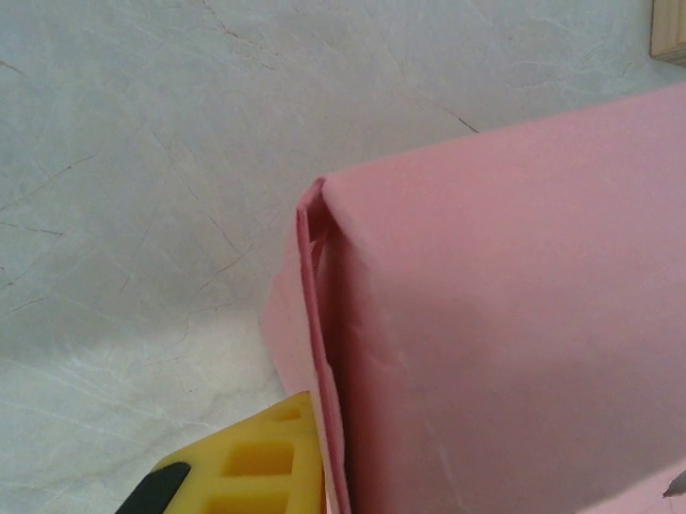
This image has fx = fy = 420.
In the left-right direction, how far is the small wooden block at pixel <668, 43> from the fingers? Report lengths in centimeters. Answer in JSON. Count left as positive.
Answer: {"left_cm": -14.6}
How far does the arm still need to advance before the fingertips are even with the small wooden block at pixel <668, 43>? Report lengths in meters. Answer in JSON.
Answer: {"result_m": 0.139}
